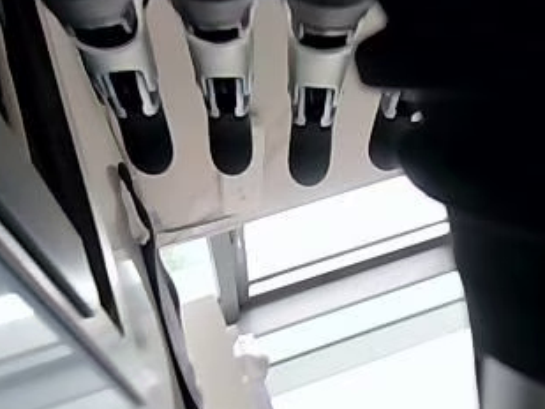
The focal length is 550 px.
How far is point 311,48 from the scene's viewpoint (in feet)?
0.474

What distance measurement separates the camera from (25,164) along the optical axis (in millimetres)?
141

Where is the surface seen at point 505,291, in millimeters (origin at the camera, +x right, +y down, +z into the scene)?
(26, 10, 60)

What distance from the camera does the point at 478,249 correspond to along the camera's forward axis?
60mm

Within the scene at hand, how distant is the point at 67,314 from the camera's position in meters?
0.144

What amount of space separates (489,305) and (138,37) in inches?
4.37

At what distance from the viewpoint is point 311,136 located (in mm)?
171

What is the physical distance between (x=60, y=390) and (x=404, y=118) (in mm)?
122

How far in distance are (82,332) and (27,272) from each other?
0.043 meters

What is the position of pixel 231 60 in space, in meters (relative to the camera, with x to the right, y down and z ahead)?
(-0.011, -0.037, 0.150)

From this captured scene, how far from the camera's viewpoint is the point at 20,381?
0.132 metres

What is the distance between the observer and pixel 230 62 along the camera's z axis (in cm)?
15.0

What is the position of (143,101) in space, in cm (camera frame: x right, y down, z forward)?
(-3.5, -2.8, 15.7)

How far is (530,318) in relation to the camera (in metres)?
0.059

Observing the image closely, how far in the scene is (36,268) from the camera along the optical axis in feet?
0.402
